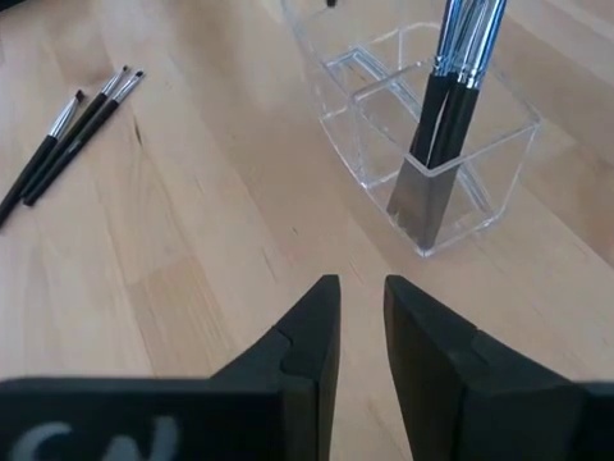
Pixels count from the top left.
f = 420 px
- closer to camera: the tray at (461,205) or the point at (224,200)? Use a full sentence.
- Between the tray at (461,205) and the point at (224,200), the lens is nearest to the tray at (461,205).
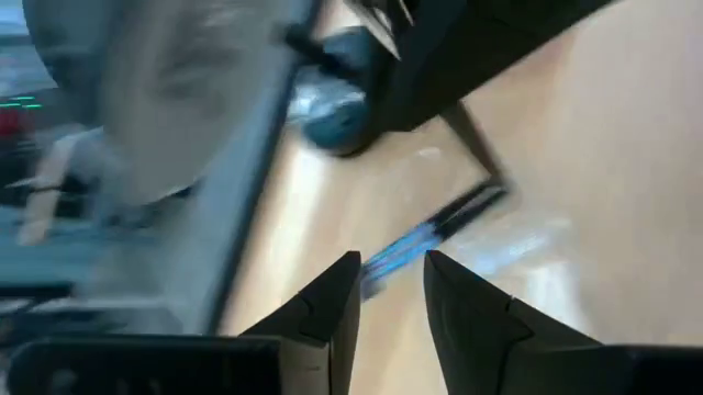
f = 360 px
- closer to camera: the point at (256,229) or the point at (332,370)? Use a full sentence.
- Between the point at (256,229) and the point at (332,370), the lens is nearest to the point at (332,370).
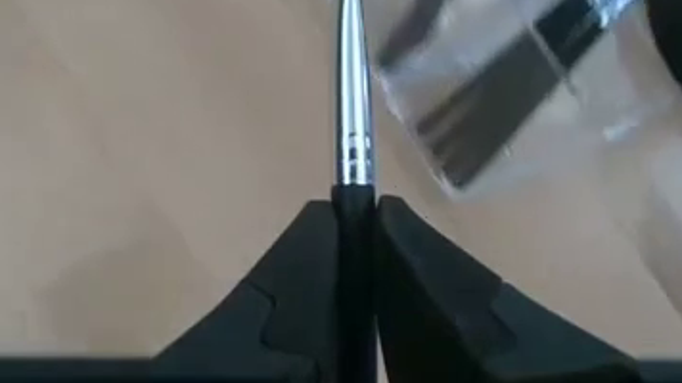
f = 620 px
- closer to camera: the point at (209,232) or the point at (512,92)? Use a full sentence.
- Between the point at (209,232) and the point at (512,92), the lens is nearest to the point at (209,232).
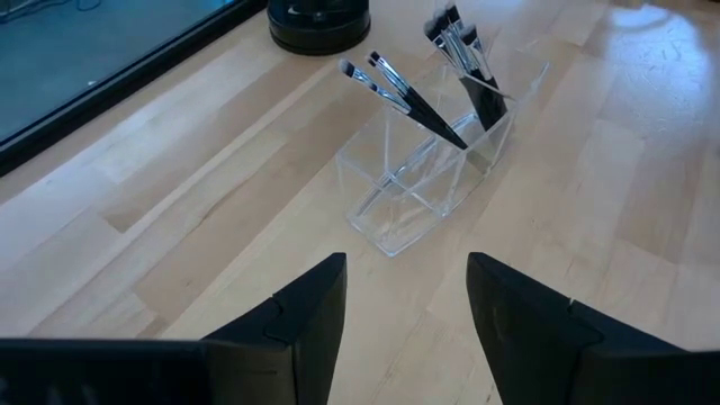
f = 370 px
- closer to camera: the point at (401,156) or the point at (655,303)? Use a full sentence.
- Between the point at (401,156) and the point at (655,303), the lens is nearest to the point at (655,303).
